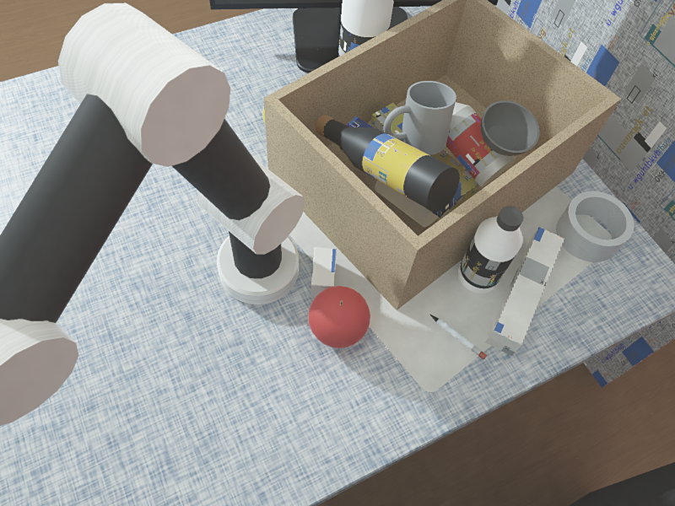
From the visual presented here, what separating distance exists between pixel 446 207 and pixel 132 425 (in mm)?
496

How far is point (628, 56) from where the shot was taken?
1.09 metres

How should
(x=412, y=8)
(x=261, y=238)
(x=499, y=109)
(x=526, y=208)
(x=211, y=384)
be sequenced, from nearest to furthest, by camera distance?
1. (x=261, y=238)
2. (x=211, y=384)
3. (x=499, y=109)
4. (x=526, y=208)
5. (x=412, y=8)

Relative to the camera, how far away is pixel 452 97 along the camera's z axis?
2.730 feet

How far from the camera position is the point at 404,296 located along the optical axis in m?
0.82

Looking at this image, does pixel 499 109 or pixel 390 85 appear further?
pixel 390 85

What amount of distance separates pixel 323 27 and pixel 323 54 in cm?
7.2

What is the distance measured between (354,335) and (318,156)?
9.21 inches

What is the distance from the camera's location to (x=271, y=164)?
91.4 centimetres

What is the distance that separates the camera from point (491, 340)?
0.81 meters

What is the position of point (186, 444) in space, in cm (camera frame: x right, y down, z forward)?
(-18.6, 23.6, 73.9)

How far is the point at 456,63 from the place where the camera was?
1.04 meters

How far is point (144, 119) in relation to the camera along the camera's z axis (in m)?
0.41

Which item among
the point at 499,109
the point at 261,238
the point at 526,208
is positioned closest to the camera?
the point at 261,238

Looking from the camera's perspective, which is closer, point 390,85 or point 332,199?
point 332,199

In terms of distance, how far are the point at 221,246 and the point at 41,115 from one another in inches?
16.31

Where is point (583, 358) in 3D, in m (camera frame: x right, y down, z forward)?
(0.340, 0.146, 0.827)

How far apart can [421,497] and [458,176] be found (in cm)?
92.4

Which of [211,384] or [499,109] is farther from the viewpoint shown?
[499,109]

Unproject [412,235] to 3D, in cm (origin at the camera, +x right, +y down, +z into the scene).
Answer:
(8.8, -2.0, 70.8)

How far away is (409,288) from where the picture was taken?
2.644ft

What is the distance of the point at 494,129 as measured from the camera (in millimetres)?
875

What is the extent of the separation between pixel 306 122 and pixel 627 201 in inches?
28.70
